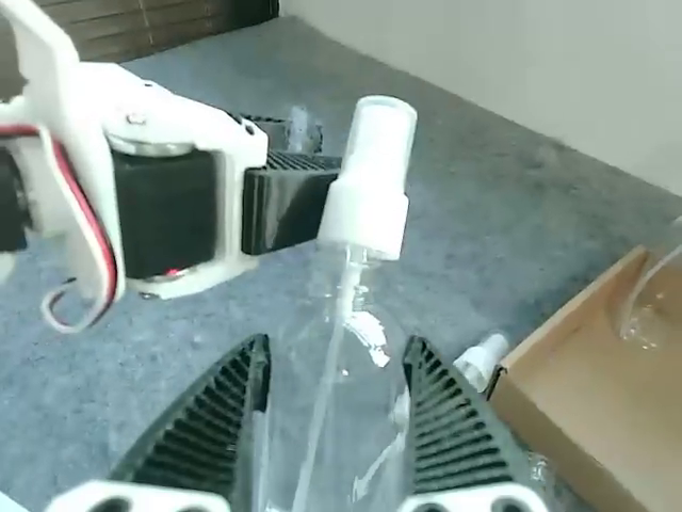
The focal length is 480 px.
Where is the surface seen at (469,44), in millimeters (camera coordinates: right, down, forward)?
(119, -219, 498)

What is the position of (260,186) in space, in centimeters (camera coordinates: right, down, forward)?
(-2.5, -1.9, 12.8)

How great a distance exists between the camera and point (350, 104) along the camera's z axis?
53.0cm

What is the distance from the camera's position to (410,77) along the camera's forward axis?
572 millimetres

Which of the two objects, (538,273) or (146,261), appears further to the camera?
(538,273)

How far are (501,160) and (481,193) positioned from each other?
5.7 cm

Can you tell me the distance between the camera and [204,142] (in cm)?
11.9

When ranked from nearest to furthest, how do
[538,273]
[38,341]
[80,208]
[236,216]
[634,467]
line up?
[80,208] < [236,216] < [634,467] < [38,341] < [538,273]

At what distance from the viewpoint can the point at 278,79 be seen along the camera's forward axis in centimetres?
57.0

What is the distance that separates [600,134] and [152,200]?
0.441 metres

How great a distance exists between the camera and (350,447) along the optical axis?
0.396 ft

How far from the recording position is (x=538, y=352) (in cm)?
28.0

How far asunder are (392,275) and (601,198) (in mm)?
206

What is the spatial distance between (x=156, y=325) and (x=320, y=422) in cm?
23.7

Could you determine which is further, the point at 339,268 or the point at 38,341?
the point at 38,341

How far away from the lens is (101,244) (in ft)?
0.367

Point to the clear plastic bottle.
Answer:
(321, 428)

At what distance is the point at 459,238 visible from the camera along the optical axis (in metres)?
0.382
